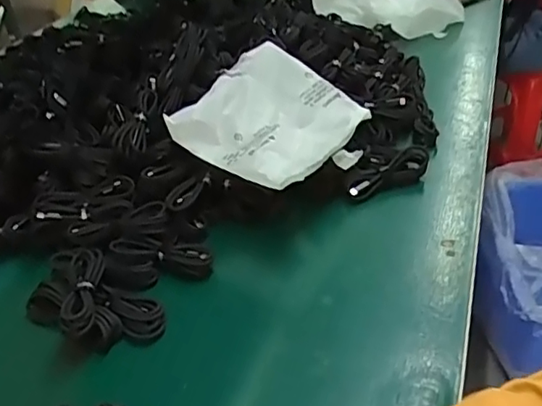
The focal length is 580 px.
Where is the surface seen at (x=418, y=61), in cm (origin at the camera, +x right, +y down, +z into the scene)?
(23.9, -22.8, 93.5)

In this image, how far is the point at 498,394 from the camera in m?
0.336

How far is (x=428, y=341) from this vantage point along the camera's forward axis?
0.499 meters

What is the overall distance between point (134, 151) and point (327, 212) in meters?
0.235

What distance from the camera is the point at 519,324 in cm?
122.2

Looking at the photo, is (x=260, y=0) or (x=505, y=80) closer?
(x=260, y=0)

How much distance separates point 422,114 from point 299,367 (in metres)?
0.441

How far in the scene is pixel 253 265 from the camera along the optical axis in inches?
26.68

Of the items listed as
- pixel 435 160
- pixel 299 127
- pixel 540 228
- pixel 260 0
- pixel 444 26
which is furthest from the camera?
pixel 540 228

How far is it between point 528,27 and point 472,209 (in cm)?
105.4

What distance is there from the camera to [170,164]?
0.680 metres

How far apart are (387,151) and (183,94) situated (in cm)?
26.6

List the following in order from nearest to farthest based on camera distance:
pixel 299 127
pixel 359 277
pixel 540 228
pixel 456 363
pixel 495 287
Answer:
pixel 456 363 < pixel 359 277 < pixel 299 127 < pixel 495 287 < pixel 540 228

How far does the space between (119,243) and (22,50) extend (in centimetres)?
58.7

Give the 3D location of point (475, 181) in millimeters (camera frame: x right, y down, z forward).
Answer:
(243, -25, 686)

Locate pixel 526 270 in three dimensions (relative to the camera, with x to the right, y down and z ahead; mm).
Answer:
(691, 183, 1562)

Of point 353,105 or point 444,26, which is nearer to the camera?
point 353,105

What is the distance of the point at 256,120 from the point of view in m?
0.649

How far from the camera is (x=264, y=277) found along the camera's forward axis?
0.670 metres

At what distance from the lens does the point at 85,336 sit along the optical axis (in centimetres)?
50.9

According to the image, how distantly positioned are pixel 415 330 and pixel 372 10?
721mm

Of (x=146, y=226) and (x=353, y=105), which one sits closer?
(x=146, y=226)

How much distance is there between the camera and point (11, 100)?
2.564 feet
